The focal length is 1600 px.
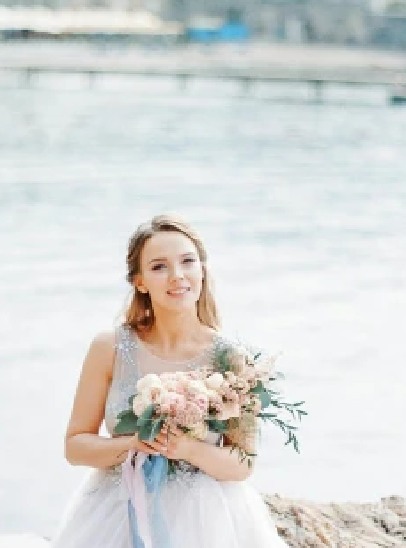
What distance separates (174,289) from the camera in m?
2.60

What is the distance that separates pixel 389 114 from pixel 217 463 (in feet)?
134

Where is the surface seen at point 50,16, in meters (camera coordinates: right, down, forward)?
(-6.16, -10.37, 65.57)

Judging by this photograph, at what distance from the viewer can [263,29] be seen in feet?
213

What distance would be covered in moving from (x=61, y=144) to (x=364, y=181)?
7975 mm

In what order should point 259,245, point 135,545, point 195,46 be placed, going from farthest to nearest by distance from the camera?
point 195,46
point 259,245
point 135,545

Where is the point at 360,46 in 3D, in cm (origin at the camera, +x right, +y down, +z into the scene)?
(594, -852, 6079)

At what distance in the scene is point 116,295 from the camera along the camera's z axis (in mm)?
19363

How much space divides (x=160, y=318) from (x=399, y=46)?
58132 mm

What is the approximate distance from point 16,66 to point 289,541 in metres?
47.3

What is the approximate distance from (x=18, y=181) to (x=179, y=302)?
26.8m

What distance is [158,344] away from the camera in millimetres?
2663

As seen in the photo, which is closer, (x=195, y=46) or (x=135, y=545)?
(x=135, y=545)

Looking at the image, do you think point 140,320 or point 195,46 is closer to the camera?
point 140,320

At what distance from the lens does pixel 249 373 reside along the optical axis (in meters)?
2.57

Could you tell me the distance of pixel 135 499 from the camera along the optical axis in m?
2.53

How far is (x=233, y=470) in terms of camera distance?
8.42ft

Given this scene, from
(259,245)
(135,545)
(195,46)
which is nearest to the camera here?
(135,545)

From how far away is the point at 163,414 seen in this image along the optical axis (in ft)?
8.18

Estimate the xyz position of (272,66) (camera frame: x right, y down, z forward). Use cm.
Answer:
(239, -714, 5572)

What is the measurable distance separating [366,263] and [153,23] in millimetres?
43264

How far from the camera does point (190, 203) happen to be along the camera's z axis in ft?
90.4
